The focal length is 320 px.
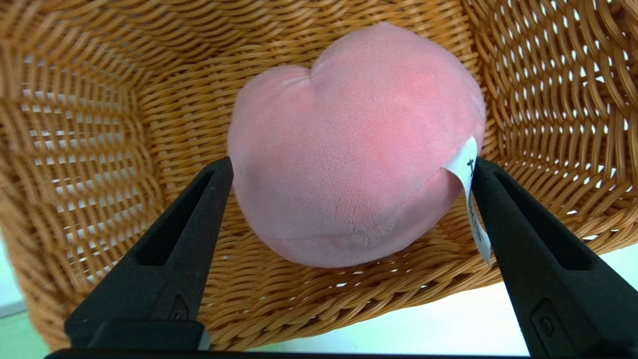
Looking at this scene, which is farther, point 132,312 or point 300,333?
point 300,333

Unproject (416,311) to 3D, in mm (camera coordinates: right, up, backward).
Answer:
(66, -91, -225)

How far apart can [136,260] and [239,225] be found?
0.149 m

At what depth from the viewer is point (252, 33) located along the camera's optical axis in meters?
0.210

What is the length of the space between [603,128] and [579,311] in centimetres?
12.1

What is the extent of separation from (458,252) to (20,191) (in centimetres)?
21.1

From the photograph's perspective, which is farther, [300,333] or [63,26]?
[63,26]

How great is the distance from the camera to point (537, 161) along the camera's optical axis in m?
0.176

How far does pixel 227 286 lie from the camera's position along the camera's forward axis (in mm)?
177

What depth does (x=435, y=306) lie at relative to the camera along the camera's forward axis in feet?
0.733

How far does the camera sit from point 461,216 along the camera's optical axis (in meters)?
0.177

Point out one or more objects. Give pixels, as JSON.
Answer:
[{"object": "pink plush peach", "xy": [354, 150]}]

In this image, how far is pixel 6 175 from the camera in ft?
0.503

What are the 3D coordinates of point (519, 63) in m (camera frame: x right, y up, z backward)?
(0.112, 0.067, -0.182)

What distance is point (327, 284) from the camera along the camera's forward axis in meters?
0.156

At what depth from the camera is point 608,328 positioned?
6.0cm

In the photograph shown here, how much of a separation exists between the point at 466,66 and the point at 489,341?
0.186 metres

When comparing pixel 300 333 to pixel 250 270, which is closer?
pixel 300 333
